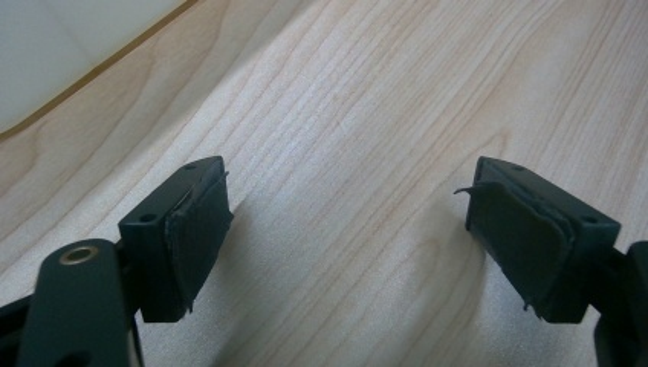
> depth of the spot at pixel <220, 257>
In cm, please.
10 cm or so.
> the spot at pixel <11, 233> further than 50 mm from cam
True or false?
true
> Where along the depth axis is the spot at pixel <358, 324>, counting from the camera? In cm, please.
Estimated at 9 cm.
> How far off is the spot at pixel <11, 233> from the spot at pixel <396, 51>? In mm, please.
Around 147 mm, point to point.
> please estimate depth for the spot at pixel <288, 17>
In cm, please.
It's 14 cm away.
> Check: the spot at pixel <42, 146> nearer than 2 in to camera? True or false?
false
